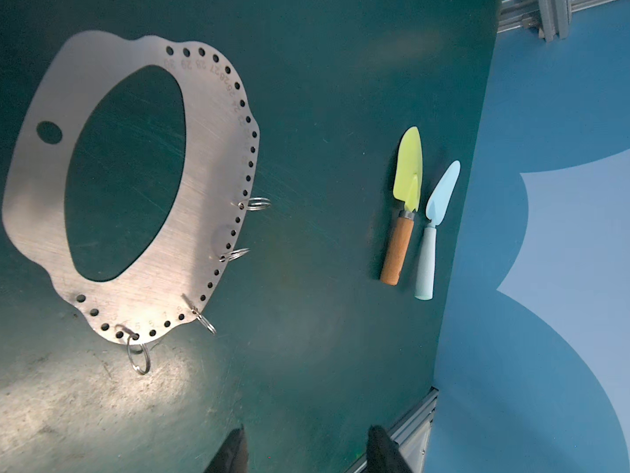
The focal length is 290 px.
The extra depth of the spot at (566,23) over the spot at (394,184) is 160 millimetres.
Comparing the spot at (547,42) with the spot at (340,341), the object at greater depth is the spot at (547,42).
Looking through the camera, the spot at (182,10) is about 175 millimetres away.
